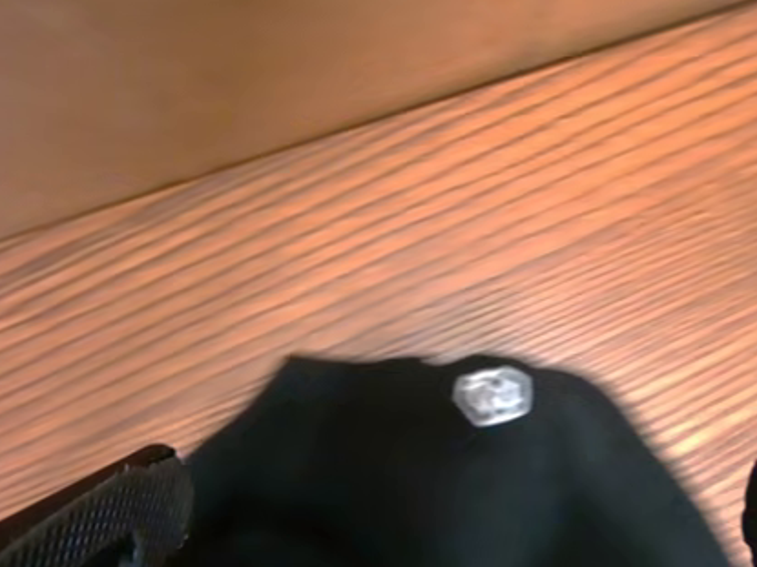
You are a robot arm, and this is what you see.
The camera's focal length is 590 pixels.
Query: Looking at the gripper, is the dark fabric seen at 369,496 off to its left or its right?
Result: Left.
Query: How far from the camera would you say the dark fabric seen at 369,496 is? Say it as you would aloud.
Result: Seven inches.
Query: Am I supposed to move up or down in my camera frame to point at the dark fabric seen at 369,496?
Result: Down.
